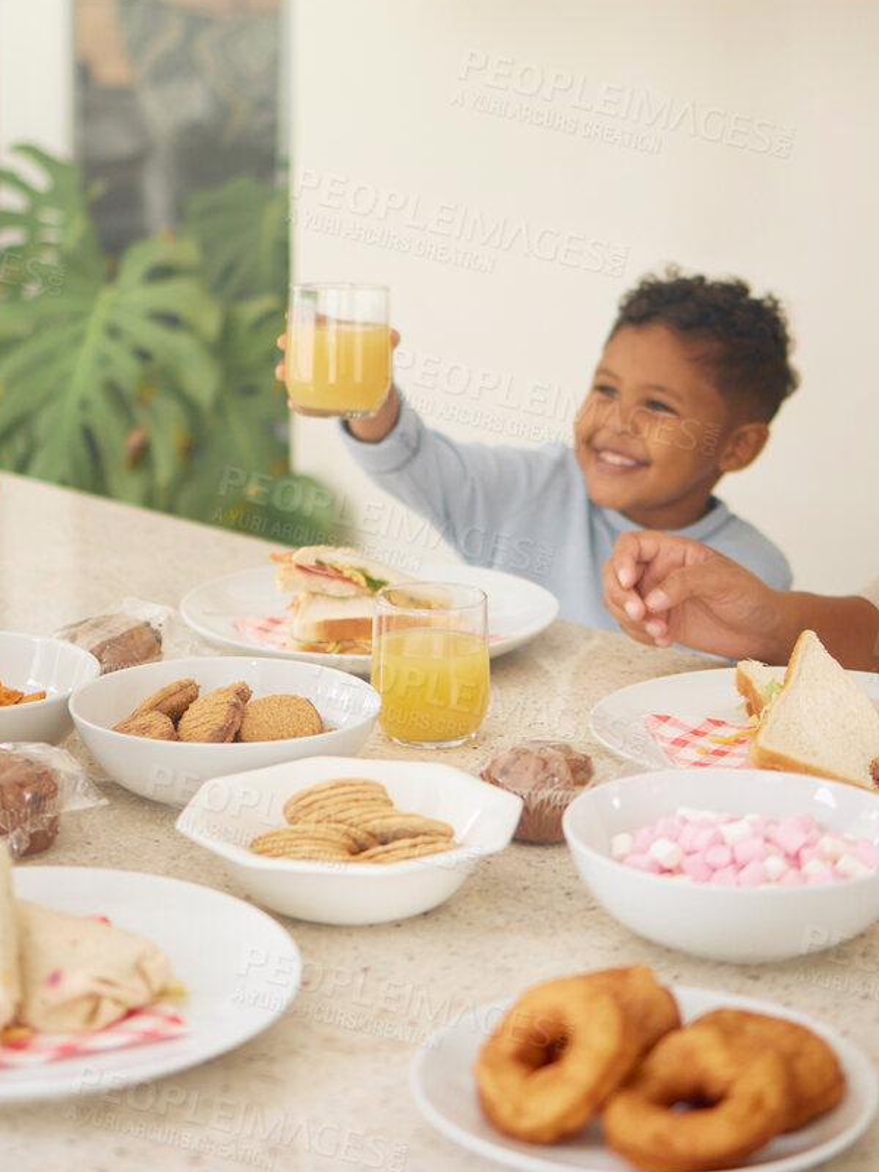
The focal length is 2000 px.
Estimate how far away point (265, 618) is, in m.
1.799
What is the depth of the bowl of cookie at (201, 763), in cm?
140.7
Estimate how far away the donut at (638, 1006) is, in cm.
100.6
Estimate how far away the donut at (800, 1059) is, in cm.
96.1
